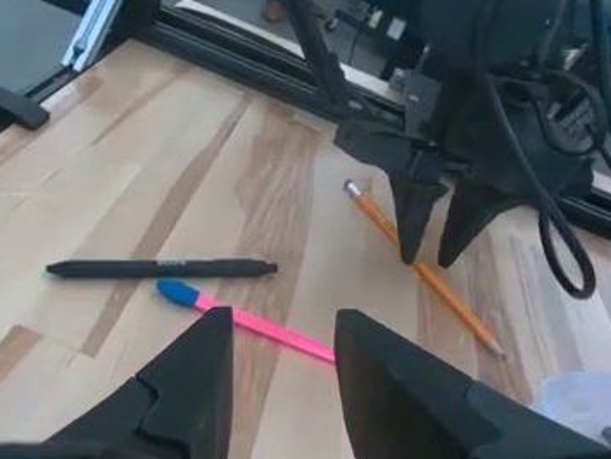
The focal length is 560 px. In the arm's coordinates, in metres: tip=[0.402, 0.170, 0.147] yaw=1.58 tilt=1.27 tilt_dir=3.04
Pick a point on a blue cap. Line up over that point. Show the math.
Blue cap: at (175, 289)
Where the gripper would land: below the picture
Error right in the picture ~ 0.006 m
Error up in the picture ~ 0.160 m
Picture right, in the arm's axes = (cos(yaw), sin(yaw)) = (cos(1.58), sin(1.58)) = (-0.009, 1.000)
Picture up, in the arm's axes = (-sin(yaw), cos(yaw)) = (-1.000, -0.009)
Move = error right * picture right + error up * picture up = 0.006 * (-0.009, 1.000) + 0.160 * (-1.000, -0.009) = (-0.160, 0.005) m
Goal = tip + move = (0.402, 0.170) + (-0.160, 0.005) = (0.242, 0.175) m
Distance to move = sqrt((-0.160)**2 + 0.005**2) = 0.160 m
Lined up before moving (within 0.02 m)? 0.160 >= 0.02, so no
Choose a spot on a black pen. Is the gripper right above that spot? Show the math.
Black pen: at (76, 270)
Where the gripper would land: below the picture
Error right in the picture ~ -0.050 m
Error up in the picture ~ 0.159 m
Picture right, in the arm's axes = (cos(yaw), sin(yaw)) = (cos(1.58), sin(1.58)) = (-0.009, 1.000)
Picture up, in the arm's axes = (-sin(yaw), cos(yaw)) = (-1.000, -0.009)
Move = error right * picture right + error up * picture up = -0.050 * (-0.009, 1.000) + 0.159 * (-1.000, -0.009) = (-0.159, -0.051) m
Goal = tip + move = (0.402, 0.170) + (-0.159, -0.051) = (0.243, 0.119) m
Distance to move = sqrt((-0.159)**2 + (-0.051)**2) = 0.167 m
Lined up (within 0.02 m)? 0.167 >= 0.02, so no
